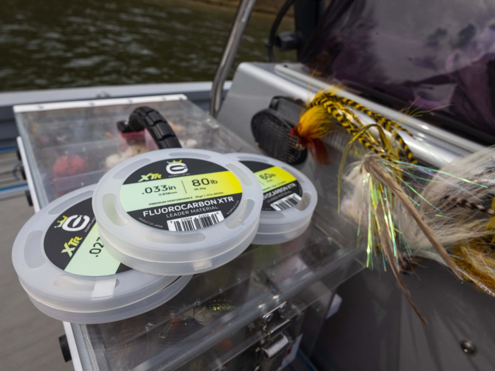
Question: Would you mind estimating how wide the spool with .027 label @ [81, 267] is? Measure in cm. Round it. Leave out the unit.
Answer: 9

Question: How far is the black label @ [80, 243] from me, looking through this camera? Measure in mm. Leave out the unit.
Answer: 235

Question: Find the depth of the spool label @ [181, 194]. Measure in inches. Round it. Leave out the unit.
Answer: 10

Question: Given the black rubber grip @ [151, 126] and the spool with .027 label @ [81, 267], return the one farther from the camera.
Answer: black rubber grip

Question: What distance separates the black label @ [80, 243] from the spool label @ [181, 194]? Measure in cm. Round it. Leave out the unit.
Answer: 7

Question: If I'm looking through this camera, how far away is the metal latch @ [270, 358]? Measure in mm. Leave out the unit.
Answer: 271

